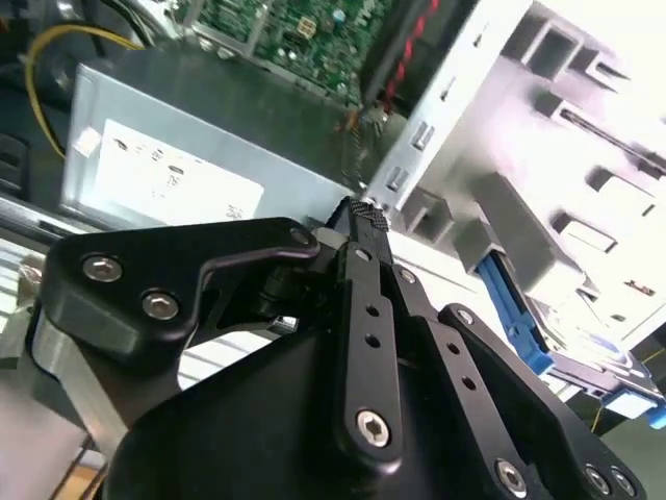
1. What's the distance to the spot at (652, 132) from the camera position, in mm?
331 mm from the camera.
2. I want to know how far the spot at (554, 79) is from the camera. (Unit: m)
About 0.279 m.
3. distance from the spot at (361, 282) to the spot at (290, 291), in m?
That's roughly 0.020 m.
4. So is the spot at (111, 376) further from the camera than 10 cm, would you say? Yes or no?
no
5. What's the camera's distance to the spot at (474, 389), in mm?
Around 83 mm.
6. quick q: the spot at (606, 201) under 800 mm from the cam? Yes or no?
yes
